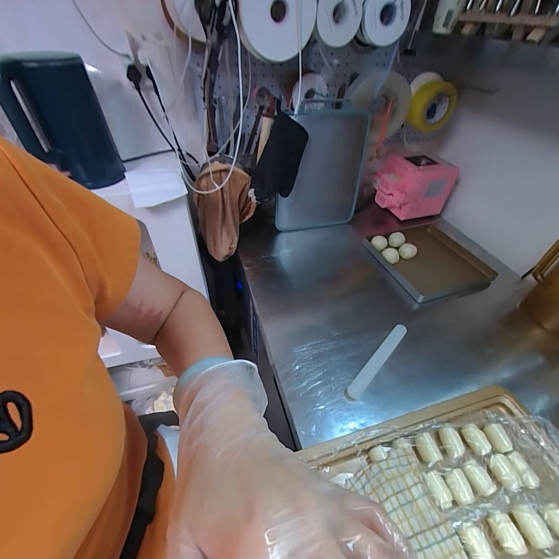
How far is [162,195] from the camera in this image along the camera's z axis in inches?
26.42

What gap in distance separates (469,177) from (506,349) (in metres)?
0.700

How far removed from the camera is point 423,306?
740 mm

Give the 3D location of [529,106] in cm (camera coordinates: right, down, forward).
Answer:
(75.6, -52.2, 83.1)

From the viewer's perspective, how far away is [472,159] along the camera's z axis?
3.286 feet

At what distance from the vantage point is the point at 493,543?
38.5 centimetres

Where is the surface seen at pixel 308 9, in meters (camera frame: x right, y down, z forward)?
(0.049, -0.452, 0.461)

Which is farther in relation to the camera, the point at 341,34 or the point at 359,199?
the point at 359,199

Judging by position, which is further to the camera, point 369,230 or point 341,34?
point 369,230

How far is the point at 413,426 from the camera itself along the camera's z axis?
1.592ft

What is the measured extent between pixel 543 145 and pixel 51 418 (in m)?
1.346

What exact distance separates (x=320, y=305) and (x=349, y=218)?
1.304 feet

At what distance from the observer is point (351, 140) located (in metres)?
0.818

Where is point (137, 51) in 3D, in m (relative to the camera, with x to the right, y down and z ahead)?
(-0.335, -0.540, 0.650)

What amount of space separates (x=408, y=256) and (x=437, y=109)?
1.427 ft

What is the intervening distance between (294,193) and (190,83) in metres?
0.408

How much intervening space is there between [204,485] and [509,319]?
3.081 feet

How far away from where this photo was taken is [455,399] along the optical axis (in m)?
0.523

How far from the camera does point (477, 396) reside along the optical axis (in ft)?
1.741

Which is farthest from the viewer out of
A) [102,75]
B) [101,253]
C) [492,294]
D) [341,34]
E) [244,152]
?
[244,152]

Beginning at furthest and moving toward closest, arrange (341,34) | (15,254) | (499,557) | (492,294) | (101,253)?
(492,294) → (341,34) → (499,557) → (101,253) → (15,254)

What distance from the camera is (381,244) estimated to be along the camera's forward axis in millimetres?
871
